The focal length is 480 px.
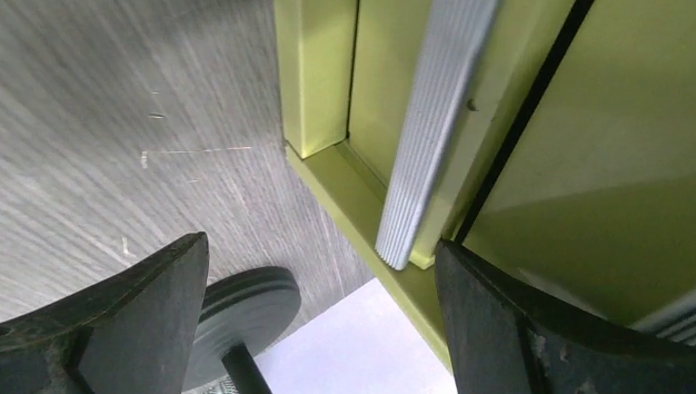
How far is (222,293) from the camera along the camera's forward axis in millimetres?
257

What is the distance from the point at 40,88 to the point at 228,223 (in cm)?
11.4

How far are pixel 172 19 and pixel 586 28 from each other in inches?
4.04

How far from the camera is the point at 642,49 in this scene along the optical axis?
7.5cm

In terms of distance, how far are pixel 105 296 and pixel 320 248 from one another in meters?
0.224

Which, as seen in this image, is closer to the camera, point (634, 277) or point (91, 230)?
point (634, 277)

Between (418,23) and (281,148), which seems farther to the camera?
(281,148)

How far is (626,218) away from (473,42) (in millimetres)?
43

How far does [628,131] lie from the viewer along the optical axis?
0.082 meters

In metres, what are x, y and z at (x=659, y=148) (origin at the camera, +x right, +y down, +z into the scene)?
(0.051, -0.008, 0.080)

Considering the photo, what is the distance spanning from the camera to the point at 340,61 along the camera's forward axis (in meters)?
0.148

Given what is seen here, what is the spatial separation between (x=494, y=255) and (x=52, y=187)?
0.441 ft

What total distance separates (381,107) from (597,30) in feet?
0.249

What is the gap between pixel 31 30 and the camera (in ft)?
0.357

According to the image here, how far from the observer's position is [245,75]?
0.160 metres

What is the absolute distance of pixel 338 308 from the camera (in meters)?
0.451

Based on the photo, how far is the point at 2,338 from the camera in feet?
0.216

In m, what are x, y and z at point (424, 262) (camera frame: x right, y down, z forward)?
(0.023, 0.020, 0.151)

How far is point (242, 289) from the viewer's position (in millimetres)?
263

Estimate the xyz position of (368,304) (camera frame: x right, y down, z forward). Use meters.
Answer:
(0.018, 0.100, 0.451)

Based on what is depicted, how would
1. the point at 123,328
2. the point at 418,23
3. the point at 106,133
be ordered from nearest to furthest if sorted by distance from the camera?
the point at 123,328 → the point at 418,23 → the point at 106,133

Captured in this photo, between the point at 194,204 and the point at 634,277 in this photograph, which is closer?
the point at 634,277

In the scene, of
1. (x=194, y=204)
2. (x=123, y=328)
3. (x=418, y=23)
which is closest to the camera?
(x=123, y=328)
